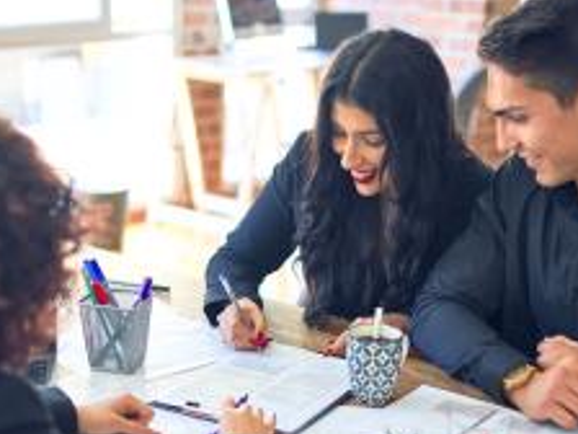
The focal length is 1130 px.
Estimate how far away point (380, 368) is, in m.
1.486
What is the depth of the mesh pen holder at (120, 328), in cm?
158.8
